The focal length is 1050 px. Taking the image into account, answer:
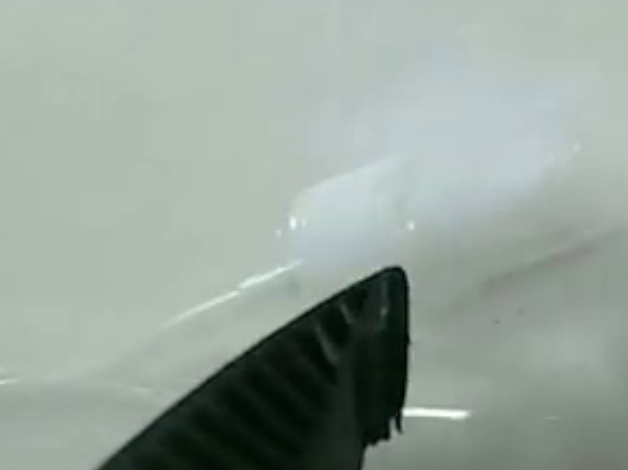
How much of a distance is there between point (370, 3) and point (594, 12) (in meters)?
0.038

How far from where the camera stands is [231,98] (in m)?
0.182

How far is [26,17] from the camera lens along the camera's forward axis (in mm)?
207

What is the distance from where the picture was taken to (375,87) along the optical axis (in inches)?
6.61

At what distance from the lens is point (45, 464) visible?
0.694ft

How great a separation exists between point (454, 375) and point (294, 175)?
43mm

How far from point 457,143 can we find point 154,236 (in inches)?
2.40

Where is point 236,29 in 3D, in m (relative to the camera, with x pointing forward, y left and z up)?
(0.181, 0.013, 0.035)

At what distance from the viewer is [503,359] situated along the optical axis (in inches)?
6.14

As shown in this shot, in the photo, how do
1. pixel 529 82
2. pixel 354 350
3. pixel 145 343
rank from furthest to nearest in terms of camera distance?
1. pixel 145 343
2. pixel 529 82
3. pixel 354 350

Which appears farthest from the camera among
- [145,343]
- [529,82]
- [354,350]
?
[145,343]

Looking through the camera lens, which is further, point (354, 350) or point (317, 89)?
point (317, 89)

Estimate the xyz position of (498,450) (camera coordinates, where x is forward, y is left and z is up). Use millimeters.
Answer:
(158, -28, -33)

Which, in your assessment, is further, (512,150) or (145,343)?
(145,343)

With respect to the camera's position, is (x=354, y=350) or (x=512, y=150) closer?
(x=354, y=350)

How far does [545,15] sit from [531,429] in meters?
0.062

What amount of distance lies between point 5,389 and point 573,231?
0.120m

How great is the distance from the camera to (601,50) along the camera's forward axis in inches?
5.80

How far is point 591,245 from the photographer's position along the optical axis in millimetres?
150

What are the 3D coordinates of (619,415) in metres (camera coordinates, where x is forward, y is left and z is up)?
(0.148, -0.044, -0.026)

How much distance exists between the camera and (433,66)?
0.162m

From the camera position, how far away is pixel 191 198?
187 millimetres
